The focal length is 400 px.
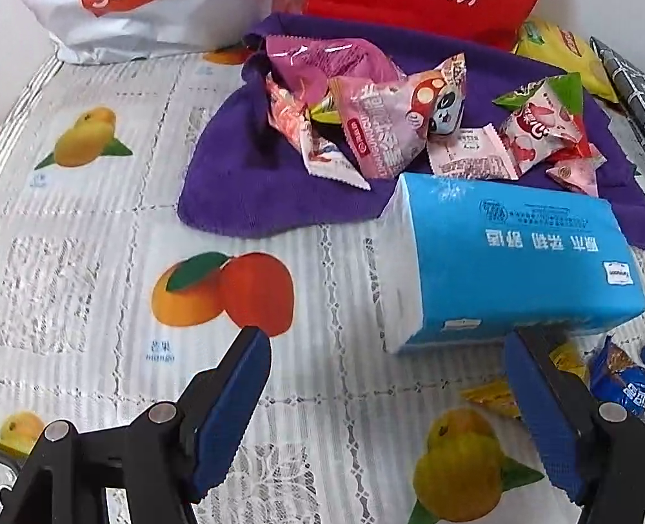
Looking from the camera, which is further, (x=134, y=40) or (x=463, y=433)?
(x=134, y=40)

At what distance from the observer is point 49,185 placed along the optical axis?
238mm

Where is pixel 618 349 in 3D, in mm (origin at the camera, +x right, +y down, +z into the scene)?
(198, 66, 210)

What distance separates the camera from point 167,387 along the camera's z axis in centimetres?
19.0

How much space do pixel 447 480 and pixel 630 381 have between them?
0.139 meters

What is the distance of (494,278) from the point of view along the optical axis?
6.86 inches

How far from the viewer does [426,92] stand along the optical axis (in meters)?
0.213

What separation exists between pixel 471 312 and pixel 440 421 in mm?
69

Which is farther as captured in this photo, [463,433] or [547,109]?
[547,109]

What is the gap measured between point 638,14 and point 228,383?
28.21 inches

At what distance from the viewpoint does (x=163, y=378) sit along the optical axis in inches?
7.54

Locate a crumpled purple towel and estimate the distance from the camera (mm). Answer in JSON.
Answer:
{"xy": [259, 181], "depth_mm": 216}

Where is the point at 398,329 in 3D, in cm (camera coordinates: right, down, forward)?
(3.8, 3.5, 19.8)

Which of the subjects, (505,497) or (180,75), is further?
(180,75)

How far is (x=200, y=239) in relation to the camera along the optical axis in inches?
9.19

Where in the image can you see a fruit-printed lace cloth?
(91,272)

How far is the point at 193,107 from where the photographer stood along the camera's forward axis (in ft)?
0.947

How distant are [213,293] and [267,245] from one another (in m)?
0.044

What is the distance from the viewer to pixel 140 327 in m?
0.203
